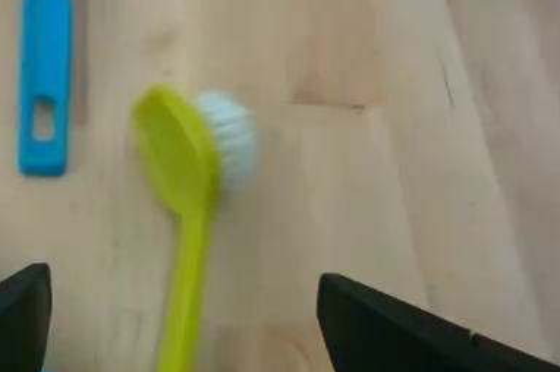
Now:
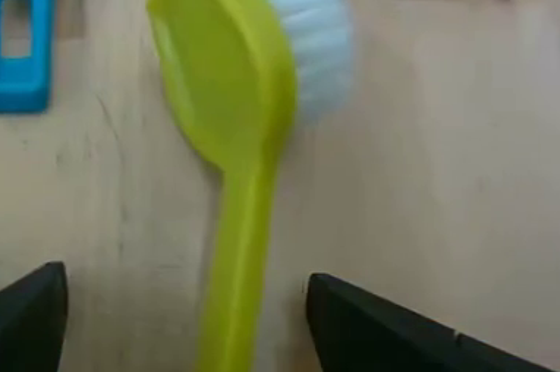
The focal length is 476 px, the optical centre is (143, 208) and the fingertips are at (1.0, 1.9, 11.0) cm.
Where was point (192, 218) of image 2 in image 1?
[160, 246]
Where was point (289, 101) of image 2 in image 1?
[217, 177]
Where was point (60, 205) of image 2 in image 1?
[73, 237]
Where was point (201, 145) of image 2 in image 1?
[166, 200]
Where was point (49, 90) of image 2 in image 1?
[66, 162]
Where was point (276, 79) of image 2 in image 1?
[209, 164]
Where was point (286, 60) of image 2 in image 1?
[215, 153]
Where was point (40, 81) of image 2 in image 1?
[60, 157]
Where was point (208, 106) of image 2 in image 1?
[170, 176]
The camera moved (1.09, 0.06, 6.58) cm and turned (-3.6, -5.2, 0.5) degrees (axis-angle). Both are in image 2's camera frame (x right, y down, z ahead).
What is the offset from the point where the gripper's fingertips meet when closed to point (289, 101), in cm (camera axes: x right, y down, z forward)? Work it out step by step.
In image 1: (217, 177)
Lens distortion: small
With the camera's turn undone = (217, 177) rotated by (3.6, 5.2, -0.5) degrees = (262, 145)
Parallax in y = 145 - 101 = 44 px
Pixels from centre = 145 - 208 = -63 px
Depth = (focal length · move down - pixels from centre · move ahead) / parallax = (476 · 0.06 - (-63) · 6.58) / 44 = (28.56 - (-414.54)) / 44 = 443.1 / 44 = 10.1 cm
Right of the camera = (x - centre x) · depth / focal length = (289 - 143) · 10.1 / 476 = 3.1 cm
Down from the camera = (y - centre y) · depth / focal length = (101 - 208) · 10.1 / 476 = -2.3 cm
From the fingertips = (right, down, depth) - fingertips = (3.1, -2.3, 10.1) - (1.0, 1.9, 11.0) = (2.1, -4.2, -0.9) cm
If I closed now, would that point be between the fingertips? no
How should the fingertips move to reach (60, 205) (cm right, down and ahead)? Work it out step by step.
In image 1: (73, 237)
Lens distortion: small
With the camera's turn undone = (73, 237) rotated by (3.6, 5.2, -0.5) degrees = (117, 207)
Parallax in x = 117 - 60 = 57 px
Pixels from centre = 117 - 143 = -26 px
Depth = (focal length · move right - pixels from centre · move ahead) / parallax = (476 · 1.09 - (-26) · 6.58) / 57 = (518.84 - (-171.08)) / 57 = 689.92 / 57 = 12.1 cm
Right of the camera = (x - centre x) · depth / focal length = (60 - 143) · 12.1 / 476 = -2.1 cm
Down from the camera = (y - centre y) · depth / focal length = (205 - 208) · 12.1 / 476 = -0.1 cm
From the fingertips = (right, down, depth) - fingertips = (-2.1, -0.1, 12.1) - (1.0, 1.9, 11.0) = (-3.1, -2.0, 1.1) cm
If I closed now, would that point be between the fingertips? no
